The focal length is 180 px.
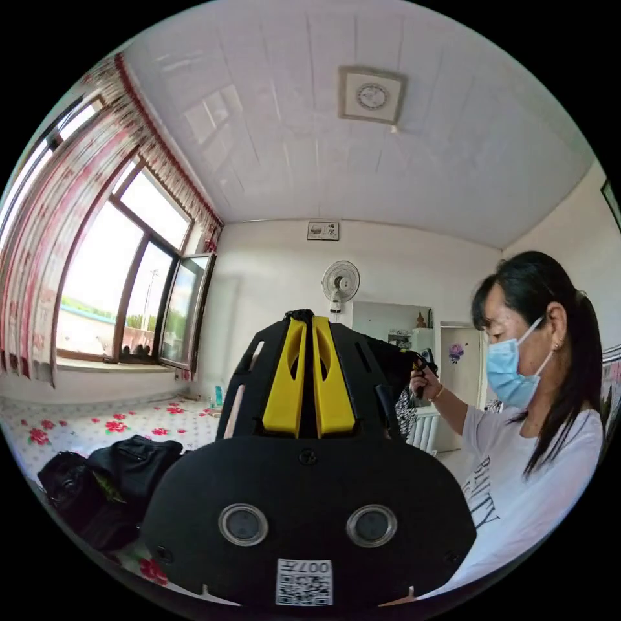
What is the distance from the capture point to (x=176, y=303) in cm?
231.0

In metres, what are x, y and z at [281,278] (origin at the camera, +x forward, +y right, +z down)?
(2.592, -0.450, -0.542)

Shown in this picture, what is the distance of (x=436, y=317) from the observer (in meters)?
2.518

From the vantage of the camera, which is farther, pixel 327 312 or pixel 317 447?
pixel 327 312

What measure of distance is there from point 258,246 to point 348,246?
1418 millimetres

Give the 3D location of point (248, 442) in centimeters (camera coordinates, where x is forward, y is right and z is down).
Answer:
(4.9, -2.1, 4.1)

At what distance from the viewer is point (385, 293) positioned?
257.1 centimetres

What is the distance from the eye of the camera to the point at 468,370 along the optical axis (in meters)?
2.467

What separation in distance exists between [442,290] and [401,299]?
2.783 ft

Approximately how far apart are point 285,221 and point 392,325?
2366 mm

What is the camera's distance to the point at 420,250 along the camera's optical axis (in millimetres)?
2657

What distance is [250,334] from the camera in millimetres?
2441

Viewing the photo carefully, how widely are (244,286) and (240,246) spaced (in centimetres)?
70.6

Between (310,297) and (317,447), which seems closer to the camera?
(317,447)

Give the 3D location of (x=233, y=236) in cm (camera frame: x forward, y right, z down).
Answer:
(272.4, -131.1, -132.8)

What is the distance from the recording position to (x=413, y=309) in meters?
2.582

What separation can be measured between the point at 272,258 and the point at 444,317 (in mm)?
2907

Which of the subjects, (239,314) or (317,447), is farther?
(239,314)

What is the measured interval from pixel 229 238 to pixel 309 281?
1581mm

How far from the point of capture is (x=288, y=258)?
104.01 inches

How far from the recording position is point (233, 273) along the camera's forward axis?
2.615m
